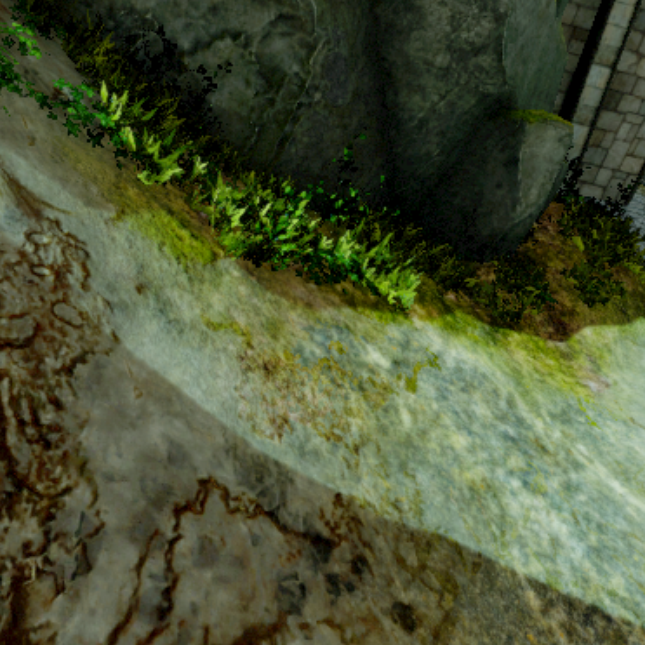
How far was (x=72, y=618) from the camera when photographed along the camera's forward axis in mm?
2957

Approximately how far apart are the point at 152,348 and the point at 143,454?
2.58 ft

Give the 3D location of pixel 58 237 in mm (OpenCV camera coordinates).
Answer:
(-1949, -638, 3970)

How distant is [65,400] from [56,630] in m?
1.19

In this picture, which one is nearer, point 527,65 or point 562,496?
point 562,496

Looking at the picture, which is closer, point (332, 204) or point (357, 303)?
point (357, 303)

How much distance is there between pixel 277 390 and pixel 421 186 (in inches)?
200

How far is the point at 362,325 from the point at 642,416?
12.4 ft

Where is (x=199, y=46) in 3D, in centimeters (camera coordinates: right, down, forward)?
(-147, -329, 619)

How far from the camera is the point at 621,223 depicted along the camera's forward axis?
31.4 feet

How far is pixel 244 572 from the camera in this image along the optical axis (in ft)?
11.9

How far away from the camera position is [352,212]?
698 centimetres

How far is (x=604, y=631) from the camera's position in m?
4.70

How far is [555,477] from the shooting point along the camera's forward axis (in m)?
5.72

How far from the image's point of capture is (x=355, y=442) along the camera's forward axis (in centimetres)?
480

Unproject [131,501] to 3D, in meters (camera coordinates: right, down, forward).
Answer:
(-1.14, 1.04, 3.41)

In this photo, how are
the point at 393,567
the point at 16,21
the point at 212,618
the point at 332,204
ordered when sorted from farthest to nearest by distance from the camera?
the point at 332,204
the point at 16,21
the point at 393,567
the point at 212,618

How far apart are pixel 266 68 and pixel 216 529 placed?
5163 millimetres

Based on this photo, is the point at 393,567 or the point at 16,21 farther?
the point at 16,21

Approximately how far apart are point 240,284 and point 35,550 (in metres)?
2.70

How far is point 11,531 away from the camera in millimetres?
2981

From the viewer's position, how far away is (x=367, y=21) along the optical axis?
7.04 meters

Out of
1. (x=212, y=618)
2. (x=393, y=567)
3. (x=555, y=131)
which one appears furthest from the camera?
(x=555, y=131)
